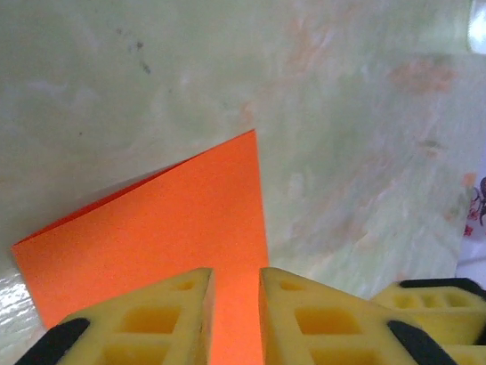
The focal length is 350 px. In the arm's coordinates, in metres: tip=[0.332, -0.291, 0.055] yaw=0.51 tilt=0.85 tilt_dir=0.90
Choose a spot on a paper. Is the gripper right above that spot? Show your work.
Paper: at (161, 225)
Where the gripper would land: (152, 219)
Error right in the image ~ 0.004 m
Error up in the image ~ -0.003 m
Image right, in the arm's axes = (cos(yaw), sin(yaw)) = (cos(0.51), sin(0.51)) = (0.873, 0.488)
Image up, in the arm's axes = (-sin(yaw), cos(yaw)) = (-0.488, 0.873)
Move = error right * image right + error up * image up = 0.004 * (0.873, 0.488) + (-0.003) * (-0.488, 0.873) = (0.005, -0.001) m
Target = tip + move = (0.332, -0.291) + (0.005, -0.001) = (0.337, -0.292) m
Length of the move = sqrt(0.005**2 + (-0.001)**2) = 0.005 m
Lined up (within 0.02 m)? 0.005 < 0.02, so yes
